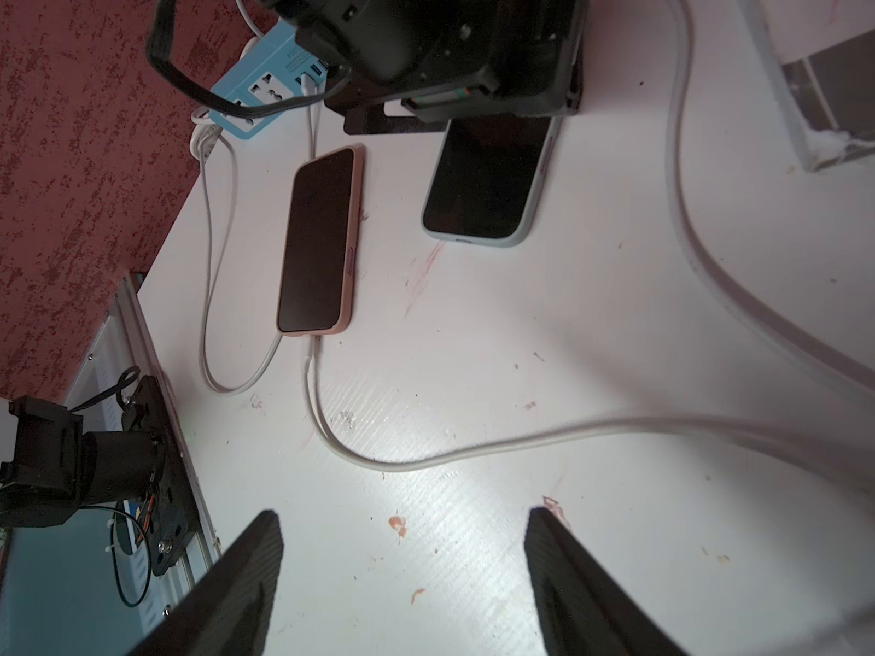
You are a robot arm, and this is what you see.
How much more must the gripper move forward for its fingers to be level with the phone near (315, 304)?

The phone near (315, 304): 20.4 centimetres.

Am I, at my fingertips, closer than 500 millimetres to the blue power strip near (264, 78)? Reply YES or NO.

YES.

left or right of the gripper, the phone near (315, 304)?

I'd say left.

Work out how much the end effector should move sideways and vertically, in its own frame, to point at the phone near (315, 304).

You'd move 6.8 centimetres left and 3.1 centimetres down.

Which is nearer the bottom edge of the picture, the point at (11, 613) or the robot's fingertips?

The point at (11, 613) is nearer the bottom of the picture than the robot's fingertips.

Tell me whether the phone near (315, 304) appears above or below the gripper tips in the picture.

The phone near (315, 304) appears above the gripper tips in the picture.

